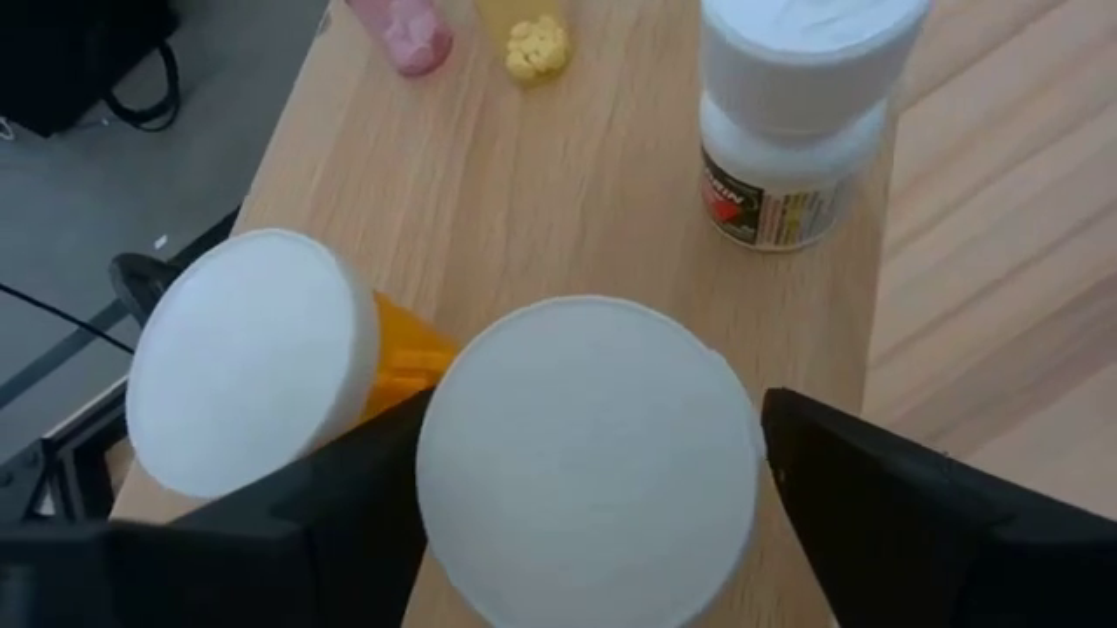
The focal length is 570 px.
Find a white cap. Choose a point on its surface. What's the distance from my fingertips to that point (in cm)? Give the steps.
Where the fingertips would meet: at (614, 417), depth ≈ 11.0 cm
White cap: at (587, 468), depth ≈ 7.1 cm
Ahead = object depth - fingertip depth = 7.1 - 11.0 = -3.9 cm
Right of the fingertips ≈ -0.7 cm
Down from the fingertips ≈ 0.0 cm
Straight-line distance = √(ahead² + right² + down²) = √((-3.9)² + (-0.7)² + 0.0²) = 4.0 cm
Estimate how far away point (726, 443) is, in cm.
6.9
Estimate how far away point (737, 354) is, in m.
0.13
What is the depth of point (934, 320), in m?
0.26
